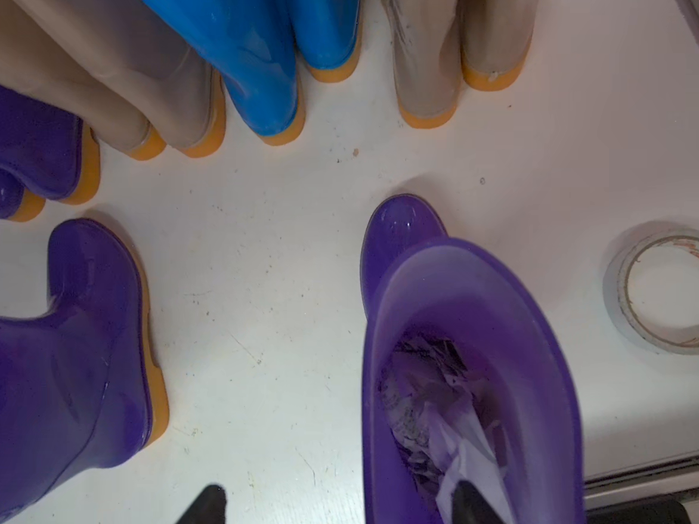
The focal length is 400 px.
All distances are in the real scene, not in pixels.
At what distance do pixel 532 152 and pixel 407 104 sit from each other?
0.126 meters

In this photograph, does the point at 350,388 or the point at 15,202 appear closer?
the point at 350,388

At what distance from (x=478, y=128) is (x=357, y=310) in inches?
7.99

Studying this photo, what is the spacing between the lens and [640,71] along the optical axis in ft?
1.236

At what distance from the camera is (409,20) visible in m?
0.273

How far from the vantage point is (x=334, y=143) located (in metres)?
0.424

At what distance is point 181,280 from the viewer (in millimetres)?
431

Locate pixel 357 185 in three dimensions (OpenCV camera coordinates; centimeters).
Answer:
(0.7, -7.1, 41.1)

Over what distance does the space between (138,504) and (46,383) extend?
193mm

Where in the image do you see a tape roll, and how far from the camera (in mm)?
[680,290], 336 mm

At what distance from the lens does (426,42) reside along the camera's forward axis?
29.1 centimetres

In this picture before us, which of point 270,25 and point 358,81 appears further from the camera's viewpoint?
point 358,81

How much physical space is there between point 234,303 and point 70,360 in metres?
0.147

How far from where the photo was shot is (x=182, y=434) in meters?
0.399

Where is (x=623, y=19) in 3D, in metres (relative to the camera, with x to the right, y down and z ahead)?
(0.256, -0.211, 0.388)

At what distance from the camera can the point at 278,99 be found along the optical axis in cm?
37.2

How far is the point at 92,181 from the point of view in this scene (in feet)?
1.520

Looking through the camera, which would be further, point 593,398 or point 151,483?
point 151,483
